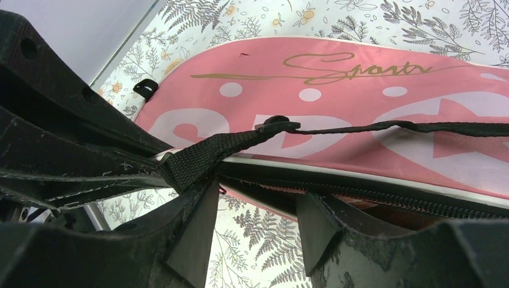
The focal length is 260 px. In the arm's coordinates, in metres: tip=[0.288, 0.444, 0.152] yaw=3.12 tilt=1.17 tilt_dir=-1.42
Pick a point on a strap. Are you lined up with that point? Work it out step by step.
Strap: pixel (198, 153)
Spot straight below the gripper: (255, 178)
Gap right in the picture: about -0.015 m
Gap up in the picture: about 0.010 m
Picture right, in the arm's axes = (cos(yaw), sin(yaw)) = (cos(3.12), sin(3.12)) = (-1.000, 0.022)
Picture up, in the arm's axes = (-sin(yaw), cos(yaw)) = (-0.022, -1.000)
Move = gap right * picture right + gap up * picture up = -0.015 * (-1.000, 0.022) + 0.010 * (-0.022, -1.000) = (0.015, -0.010) m
New position = tip + move = (0.288, 0.444) + (0.015, -0.010) = (0.303, 0.434) m
Length of the move = sqrt(0.015^2 + (-0.010)^2) = 0.018 m
Lined up (within 0.02 m)? 0.018 < 0.02, so yes
